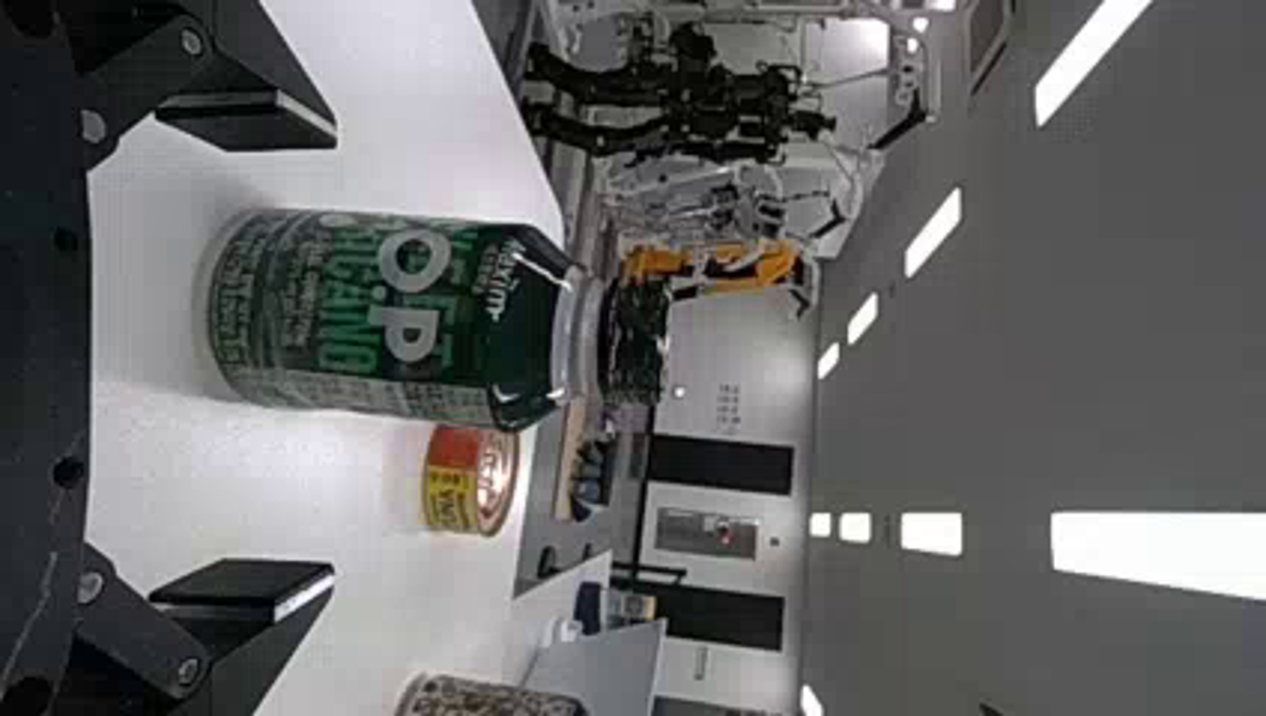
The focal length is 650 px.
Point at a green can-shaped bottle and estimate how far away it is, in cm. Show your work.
Location: (407, 317)
Endpoints: (211, 298), (598, 336)
Size in pixels = sqrt((598 - 211)^2 + (336 - 298)^2) = 389 px
Real size: about 11.7 cm
Distance from the camera = focal length * real size / size in pixels = 650 * 11.7 / 389 = 19.6 cm
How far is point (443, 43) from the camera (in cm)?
34.2
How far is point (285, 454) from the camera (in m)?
0.24
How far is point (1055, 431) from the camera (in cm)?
337.0
